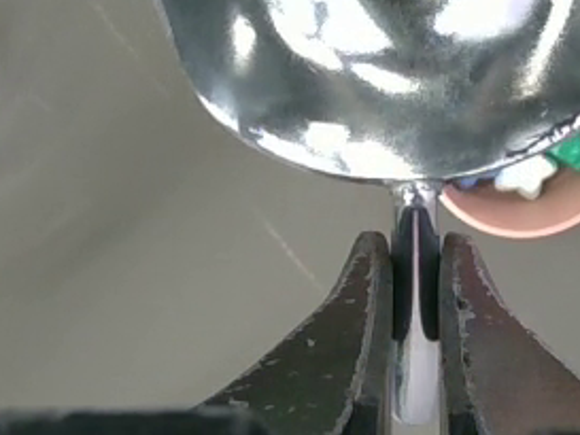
Which one is farther, camera-wise: the spot at pixel 496,342 or the spot at pixel 9,37? Use a full sentence.
Comparing the spot at pixel 9,37 and the spot at pixel 496,342, the more distant object is the spot at pixel 9,37.

Can you tell how far the spot at pixel 309,211 is from the camera, in inches? Round it. Use a full sentence.
The distance between the lens and the spot at pixel 309,211 is 13 inches.

How far off is the spot at pixel 262,374 from the spot at pixel 306,56, in inches? Round it. Use a full sentence.
The spot at pixel 306,56 and the spot at pixel 262,374 sit about 2 inches from each other.

The spot at pixel 306,56 — depth, in inches? Round it. Use a full sentence.
The depth of the spot at pixel 306,56 is 4 inches.

